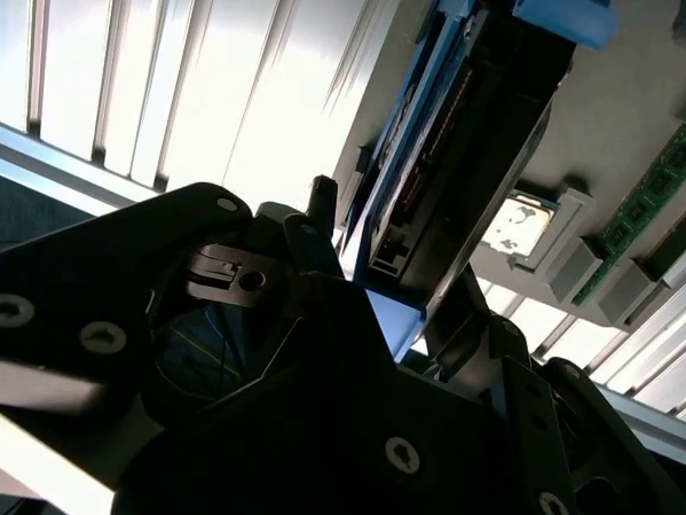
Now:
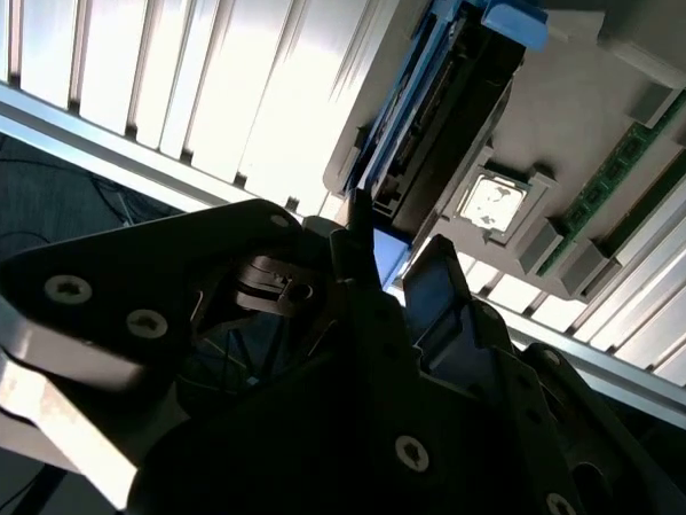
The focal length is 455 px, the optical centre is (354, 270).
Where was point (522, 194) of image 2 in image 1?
[549, 214]
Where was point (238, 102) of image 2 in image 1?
[221, 117]
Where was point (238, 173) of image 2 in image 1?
hidden
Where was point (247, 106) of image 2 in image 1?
[231, 121]
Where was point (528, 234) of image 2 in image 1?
[560, 257]
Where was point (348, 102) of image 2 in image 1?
[348, 113]
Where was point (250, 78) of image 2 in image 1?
[233, 89]
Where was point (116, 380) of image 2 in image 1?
on the gripper
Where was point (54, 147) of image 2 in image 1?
[14, 174]
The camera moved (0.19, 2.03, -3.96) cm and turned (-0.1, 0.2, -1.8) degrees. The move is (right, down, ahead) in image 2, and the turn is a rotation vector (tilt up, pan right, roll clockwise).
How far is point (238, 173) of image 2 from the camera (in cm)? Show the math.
Same point in image 1: hidden, so can't triangulate
Depth by eye ≈ 32.4 cm
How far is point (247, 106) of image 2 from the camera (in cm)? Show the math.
Same point in image 1: (231, 121)
Lens distortion: small
Corrected for the turn = (231, 121) rotated by (0.1, -0.2, 1.8) degrees = (234, 116)
Disparity in x = 234 - 247 = -13 px
Pixels from centre = 234 - 354 = -120 px
Depth = (focal length * move right - pixels from centre * move ahead) / disparity = (455 * 0.19 - (-120) * (-3.96)) / (-13) = (86.45 - 475.2) / (-13) = -388.75 / (-13) = 29.9 cm
